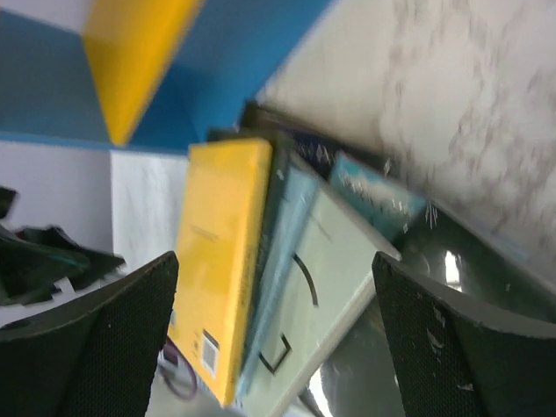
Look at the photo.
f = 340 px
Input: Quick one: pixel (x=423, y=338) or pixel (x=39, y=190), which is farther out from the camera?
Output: pixel (x=39, y=190)
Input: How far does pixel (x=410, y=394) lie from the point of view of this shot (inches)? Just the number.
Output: 4.2
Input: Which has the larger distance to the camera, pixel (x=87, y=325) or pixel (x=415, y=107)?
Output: pixel (x=415, y=107)
